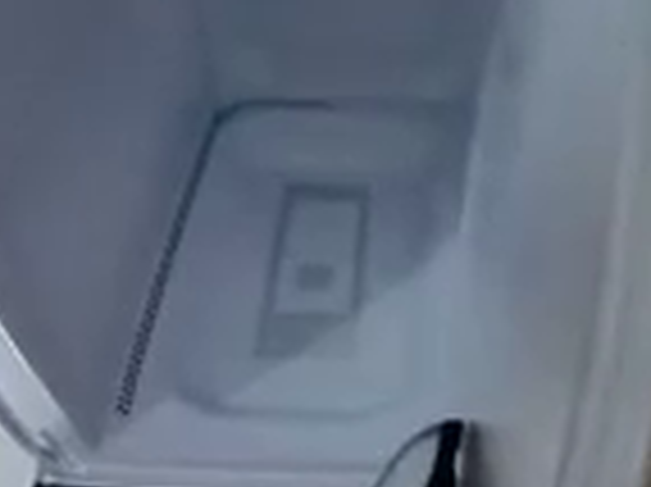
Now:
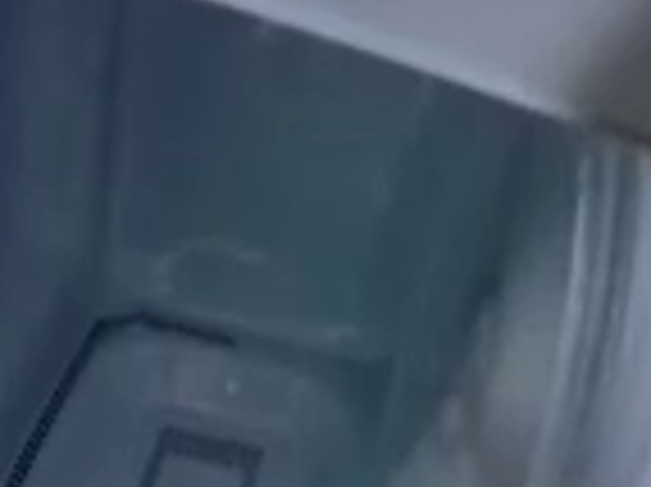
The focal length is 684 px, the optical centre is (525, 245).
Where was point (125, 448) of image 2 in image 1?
[259, 203]
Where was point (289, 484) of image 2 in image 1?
[396, 202]
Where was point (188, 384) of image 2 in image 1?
[301, 147]
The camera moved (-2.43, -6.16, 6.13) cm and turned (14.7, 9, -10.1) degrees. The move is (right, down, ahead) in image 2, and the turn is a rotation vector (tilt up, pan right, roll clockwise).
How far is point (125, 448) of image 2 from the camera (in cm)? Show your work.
Same point in image 1: (259, 203)
Lens distortion: too large to triangulate
Depth by eye: about 30.3 cm
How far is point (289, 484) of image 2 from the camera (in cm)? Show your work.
Same point in image 1: (396, 202)
Lens distortion: too large to triangulate
Depth by eye: about 33.2 cm
